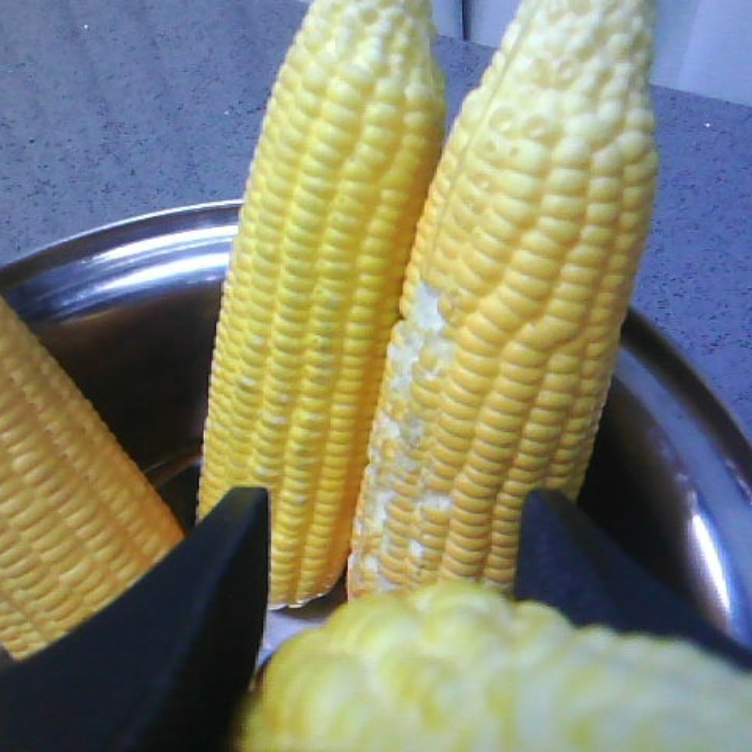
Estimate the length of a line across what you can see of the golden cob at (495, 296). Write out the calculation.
Real size ~ 4.4 cm
Edges: (408, 274), (619, 328)
Apparent size = sqrt((619 - 408)**2 + (328 - 274)**2) = 218 px
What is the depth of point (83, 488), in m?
0.183
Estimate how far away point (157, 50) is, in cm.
58.8
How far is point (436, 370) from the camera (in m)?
0.161
